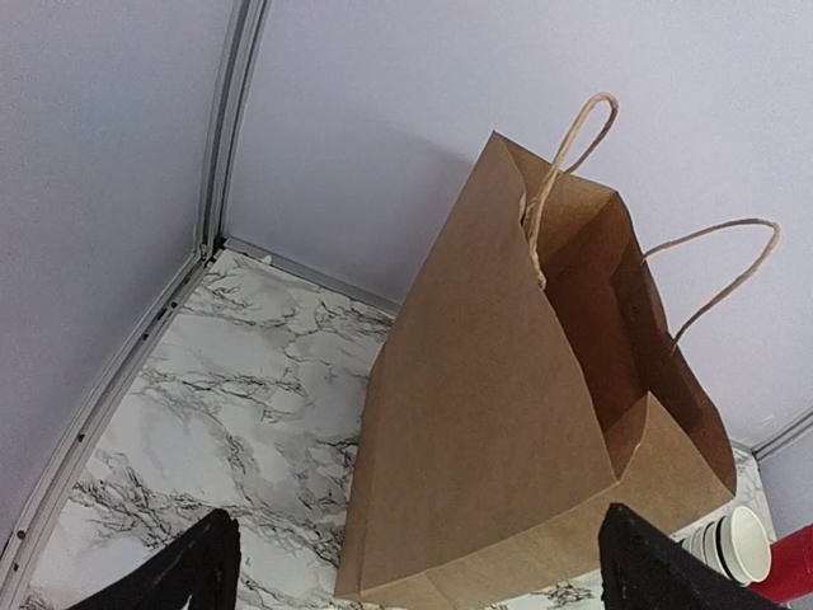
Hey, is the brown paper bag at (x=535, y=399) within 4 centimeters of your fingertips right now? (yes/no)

no

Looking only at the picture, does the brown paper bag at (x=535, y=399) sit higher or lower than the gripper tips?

higher

